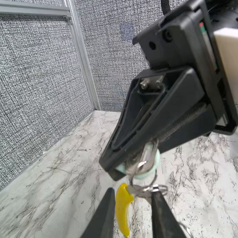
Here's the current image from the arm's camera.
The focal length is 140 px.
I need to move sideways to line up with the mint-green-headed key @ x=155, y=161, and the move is 0.015 m to the right.
